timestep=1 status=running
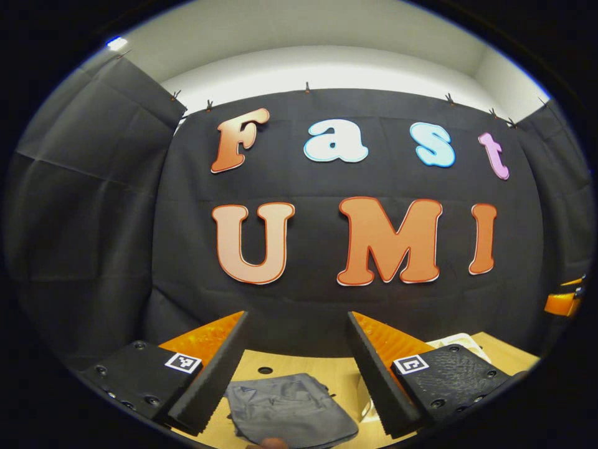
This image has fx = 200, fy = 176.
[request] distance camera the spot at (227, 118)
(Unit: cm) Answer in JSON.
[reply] {"answer_cm": 73.4}
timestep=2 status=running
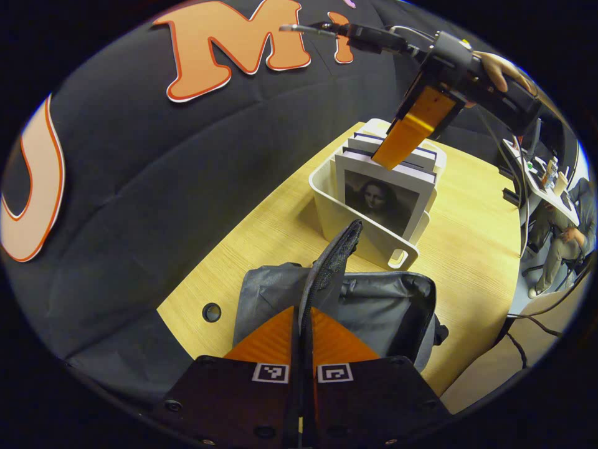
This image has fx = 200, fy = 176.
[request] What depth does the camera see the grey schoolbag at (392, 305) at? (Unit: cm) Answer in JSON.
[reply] {"answer_cm": 32.6}
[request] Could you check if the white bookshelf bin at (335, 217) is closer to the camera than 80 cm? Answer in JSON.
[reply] {"answer": true}
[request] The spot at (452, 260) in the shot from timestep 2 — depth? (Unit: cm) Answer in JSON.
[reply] {"answer_cm": 37.9}
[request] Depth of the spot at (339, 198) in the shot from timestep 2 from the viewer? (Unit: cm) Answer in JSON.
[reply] {"answer_cm": 38.4}
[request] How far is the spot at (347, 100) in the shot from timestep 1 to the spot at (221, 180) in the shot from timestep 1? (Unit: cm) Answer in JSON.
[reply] {"answer_cm": 63.3}
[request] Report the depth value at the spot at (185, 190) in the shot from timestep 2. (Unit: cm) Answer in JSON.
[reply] {"answer_cm": 33.4}
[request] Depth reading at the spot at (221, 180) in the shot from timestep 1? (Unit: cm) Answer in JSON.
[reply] {"answer_cm": 70.6}
